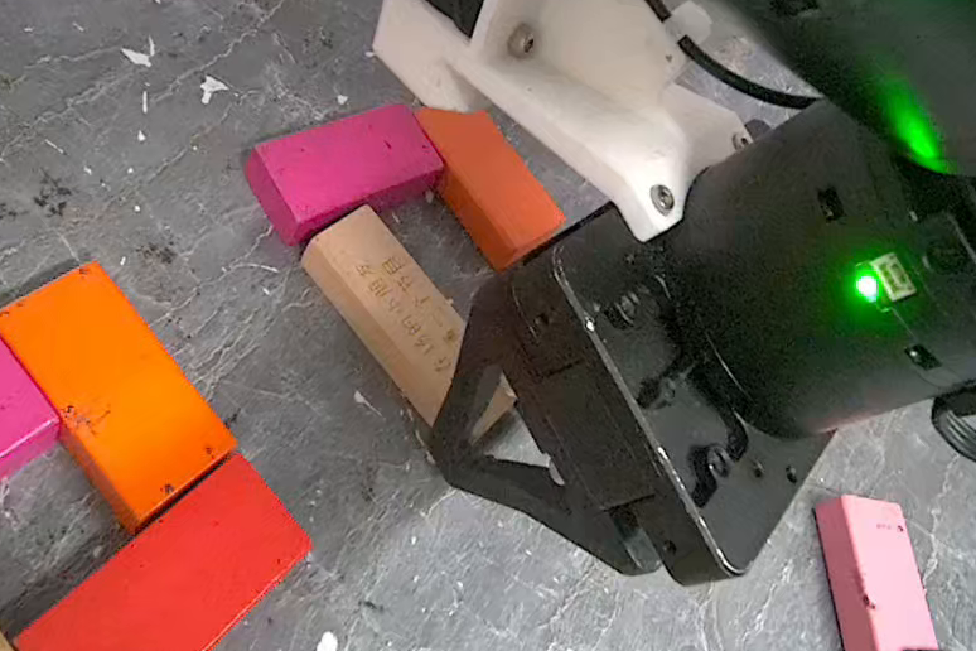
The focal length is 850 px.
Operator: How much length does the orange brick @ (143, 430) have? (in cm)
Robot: 5.8 centimeters
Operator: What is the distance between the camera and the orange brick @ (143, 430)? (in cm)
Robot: 20.1 centimeters
